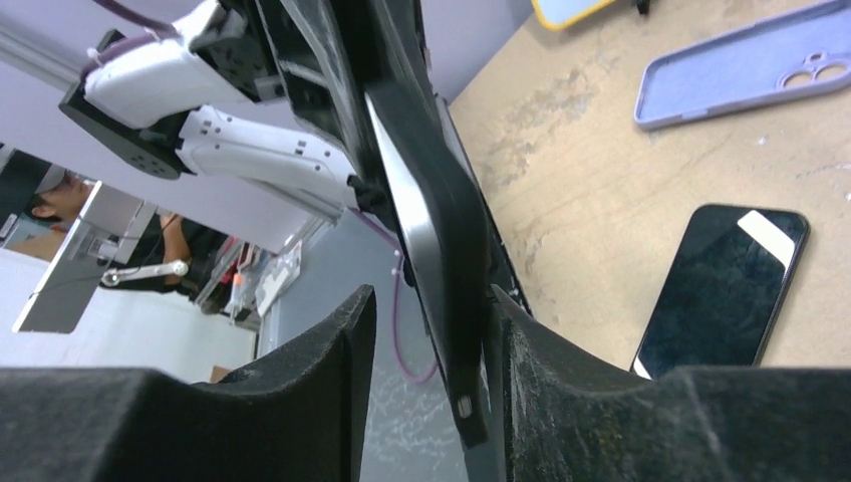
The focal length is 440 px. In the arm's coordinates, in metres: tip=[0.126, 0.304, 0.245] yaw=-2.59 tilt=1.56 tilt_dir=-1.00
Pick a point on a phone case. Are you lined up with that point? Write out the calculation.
Phone case: at (775, 62)
Going straight down, the gripper lands at: (704, 420)
Offset right in the image ~ 0.140 m
Offset up in the image ~ 0.231 m
Image right, in the arm's axes = (cos(yaw), sin(yaw)) = (cos(-2.59), sin(-2.59)) = (-0.852, -0.524)
Image up, in the arm's axes = (-sin(yaw), cos(yaw)) = (0.524, -0.852)
Move = offset right * image right + offset up * image up = 0.140 * (-0.852, -0.524) + 0.231 * (0.524, -0.852) = (0.002, -0.270) m
Goal = tip + move = (0.126, 0.304) + (0.002, -0.270) = (0.128, 0.034) m
Length of the move = sqrt(0.002**2 + (-0.270)**2) = 0.270 m
Lined up (within 0.02 m)? 0.270 >= 0.02, so no
